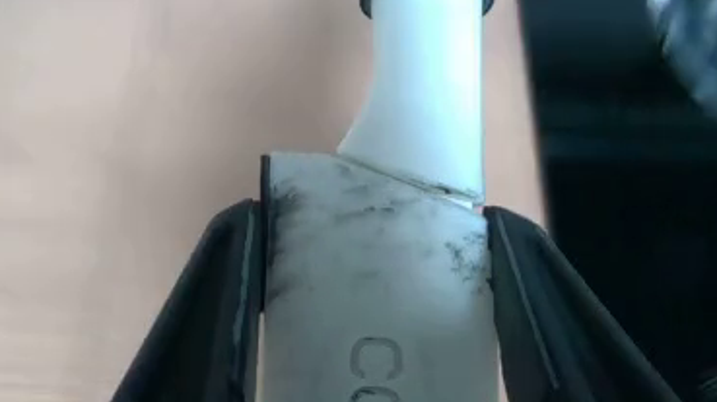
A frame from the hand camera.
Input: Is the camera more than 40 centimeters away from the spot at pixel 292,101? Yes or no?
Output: No.
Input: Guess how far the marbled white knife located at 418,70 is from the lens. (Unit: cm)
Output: 15.5 centimeters.
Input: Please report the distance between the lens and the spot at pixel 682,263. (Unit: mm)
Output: 279 millimeters.
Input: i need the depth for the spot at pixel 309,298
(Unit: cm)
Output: 13.3 centimeters.
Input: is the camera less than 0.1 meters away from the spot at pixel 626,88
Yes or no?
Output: No.
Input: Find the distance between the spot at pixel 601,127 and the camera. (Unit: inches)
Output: 11.9 inches.
